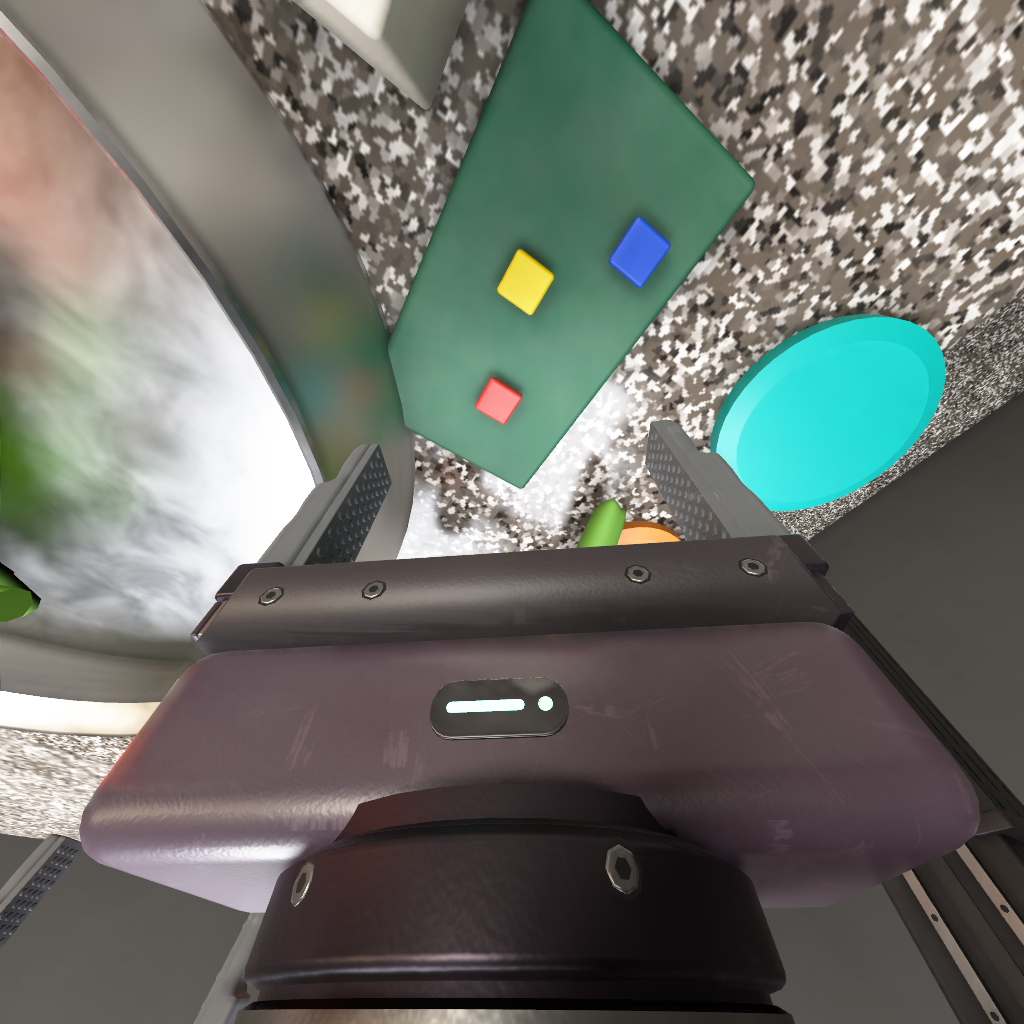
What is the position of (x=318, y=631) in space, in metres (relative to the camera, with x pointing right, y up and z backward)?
(-0.034, -0.021, -0.067)

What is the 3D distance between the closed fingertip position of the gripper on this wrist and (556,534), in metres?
0.159

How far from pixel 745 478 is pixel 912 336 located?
0.355 ft

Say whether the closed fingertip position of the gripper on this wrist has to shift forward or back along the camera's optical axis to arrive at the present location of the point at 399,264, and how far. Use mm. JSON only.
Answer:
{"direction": "forward", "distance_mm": 40}

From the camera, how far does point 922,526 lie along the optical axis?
1095mm

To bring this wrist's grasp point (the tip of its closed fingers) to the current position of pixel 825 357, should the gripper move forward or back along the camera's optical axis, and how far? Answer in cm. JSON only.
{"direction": "forward", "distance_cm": 5.3}

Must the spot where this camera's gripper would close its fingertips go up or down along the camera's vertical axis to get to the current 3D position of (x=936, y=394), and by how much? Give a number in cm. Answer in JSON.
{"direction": "up", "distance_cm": 4.6}

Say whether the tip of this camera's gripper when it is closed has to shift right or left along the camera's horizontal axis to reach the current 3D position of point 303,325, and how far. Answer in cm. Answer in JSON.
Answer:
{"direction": "left", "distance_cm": 9.6}

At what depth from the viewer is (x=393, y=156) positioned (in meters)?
0.177

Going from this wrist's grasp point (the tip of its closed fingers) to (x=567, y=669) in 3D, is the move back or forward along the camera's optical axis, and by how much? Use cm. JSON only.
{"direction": "back", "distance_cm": 10.6}

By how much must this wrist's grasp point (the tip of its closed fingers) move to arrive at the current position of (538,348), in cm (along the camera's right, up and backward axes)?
(1.4, 6.8, -5.5)

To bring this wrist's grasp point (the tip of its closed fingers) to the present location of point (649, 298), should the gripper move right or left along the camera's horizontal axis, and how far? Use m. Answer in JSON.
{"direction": "right", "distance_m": 0.072}

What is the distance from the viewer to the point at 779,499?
10.70 inches

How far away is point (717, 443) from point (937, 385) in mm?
123

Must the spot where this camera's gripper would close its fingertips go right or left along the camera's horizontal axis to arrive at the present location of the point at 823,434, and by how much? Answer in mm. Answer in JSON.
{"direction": "right", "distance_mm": 197}

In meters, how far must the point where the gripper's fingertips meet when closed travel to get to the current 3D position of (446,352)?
0.095

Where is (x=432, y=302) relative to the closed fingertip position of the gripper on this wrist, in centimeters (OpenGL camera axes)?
(-4.3, 8.7, -4.1)

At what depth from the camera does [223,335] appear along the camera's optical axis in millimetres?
214

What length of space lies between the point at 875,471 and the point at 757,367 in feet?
0.395

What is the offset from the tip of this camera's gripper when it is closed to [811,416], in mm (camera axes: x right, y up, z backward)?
(184, 34, -73)
